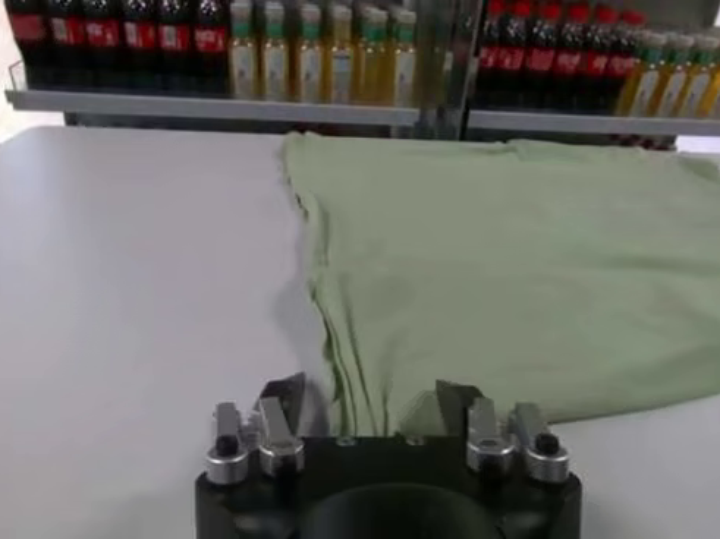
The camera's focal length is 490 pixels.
the shirt near (533, 249) distance to camera (centimeters) ... 40
camera proximity the spot at (368, 378) vs the spot at (247, 188) ... spot at (368, 378)
the spot at (195, 160) camera depth (centimeters) ... 51
distance from the shirt near (533, 249) to the spot at (195, 160) (centimeters) ... 35
depth at the spot at (280, 350) (centimeters) ... 27
camera depth of the spot at (252, 24) (centimeters) ... 103
the spot at (252, 24) to the spot at (368, 378) straight line (centimeters) ... 100
